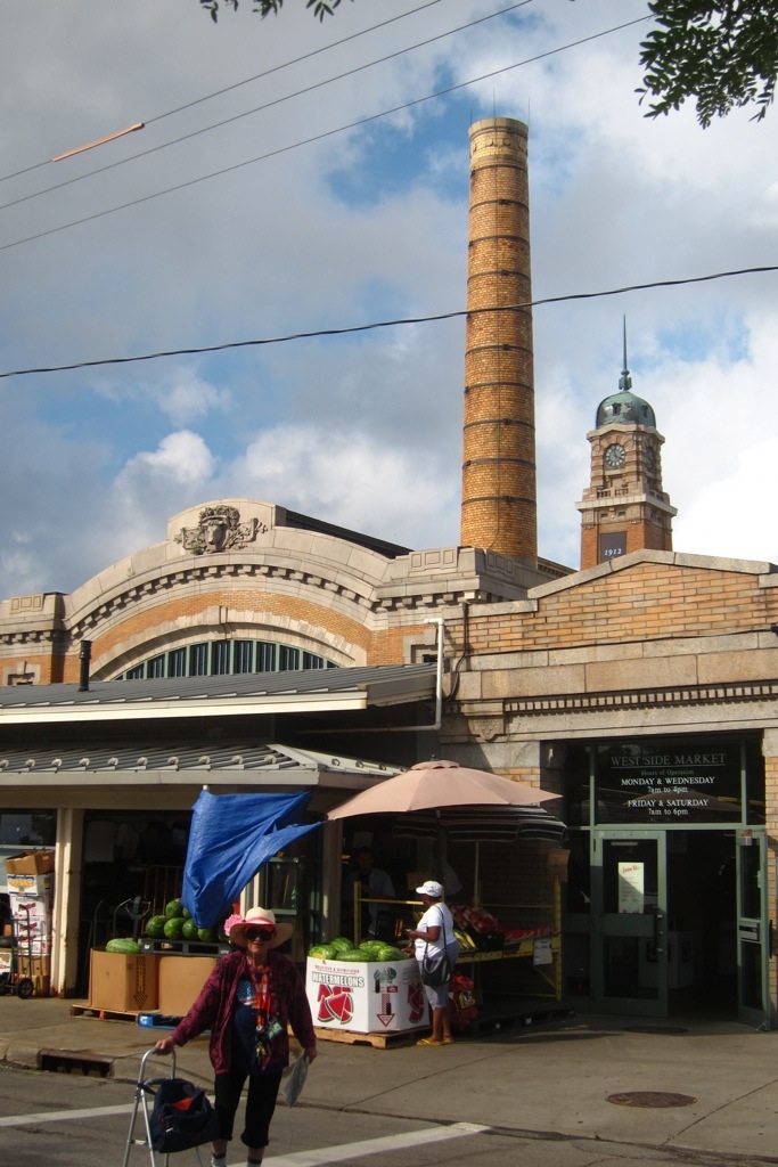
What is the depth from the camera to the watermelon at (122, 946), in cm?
1456.2
